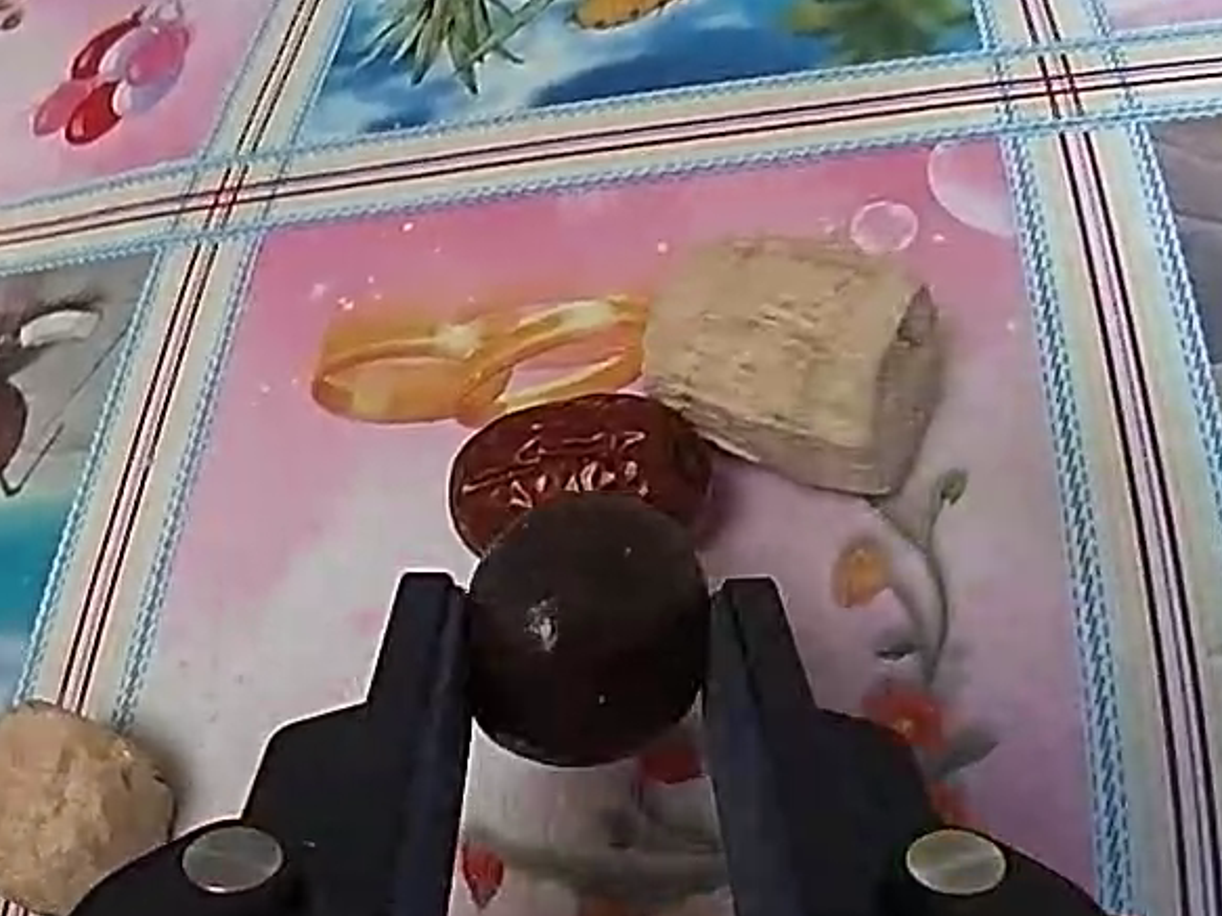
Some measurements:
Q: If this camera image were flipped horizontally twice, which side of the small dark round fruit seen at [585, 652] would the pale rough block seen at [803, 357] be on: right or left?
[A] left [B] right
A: [B]
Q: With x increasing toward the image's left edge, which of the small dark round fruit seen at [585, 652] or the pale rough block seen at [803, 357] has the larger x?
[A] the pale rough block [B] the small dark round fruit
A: [B]
